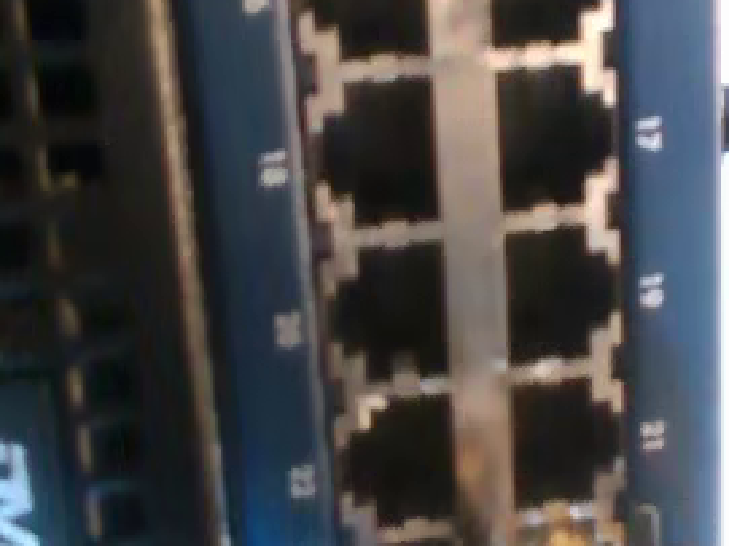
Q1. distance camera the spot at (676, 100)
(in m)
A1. 0.141 m

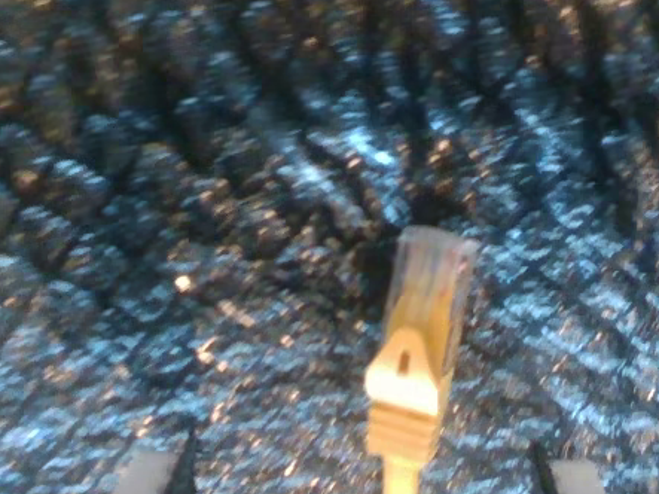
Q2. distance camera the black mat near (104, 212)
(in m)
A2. 0.139 m

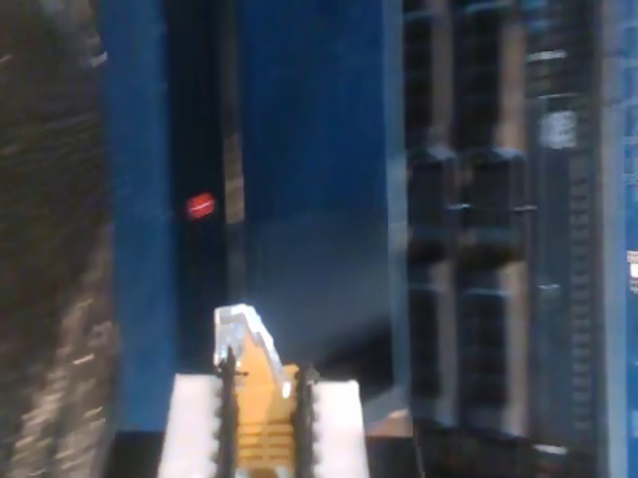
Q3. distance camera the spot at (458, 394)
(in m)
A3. 0.399 m

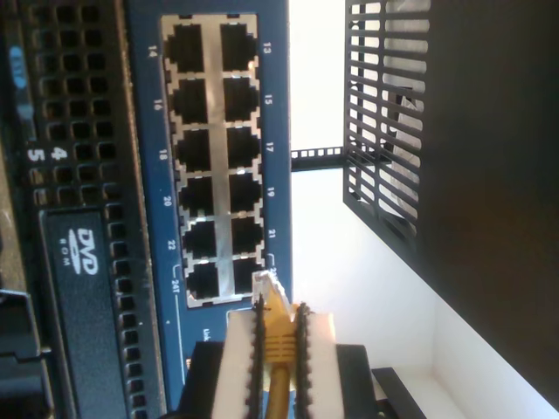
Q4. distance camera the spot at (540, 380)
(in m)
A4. 0.322 m

